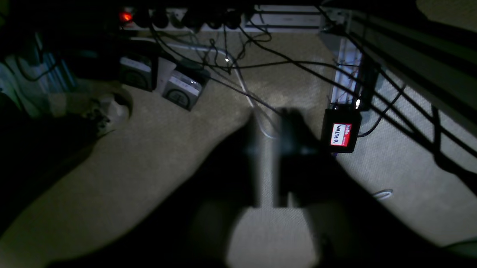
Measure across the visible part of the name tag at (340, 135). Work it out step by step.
True size ≈ 7.0 cm
Endpoints: (339, 146), (342, 123)
Size in pixels = √((342 − 339)² + (146 − 123)²) = 23 px
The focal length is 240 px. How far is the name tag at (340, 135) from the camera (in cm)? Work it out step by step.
Depth = focal length × true size / size in pixels = 240 × 7.0 / 23 = 73.0 cm
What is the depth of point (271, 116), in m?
0.789
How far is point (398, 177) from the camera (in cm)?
92.2
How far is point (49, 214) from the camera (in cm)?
110.1
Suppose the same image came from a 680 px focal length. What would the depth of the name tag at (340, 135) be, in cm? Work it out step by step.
Depth = focal length × true size / size in pixels = 680 × 7.0 / 23 = 207.0 cm
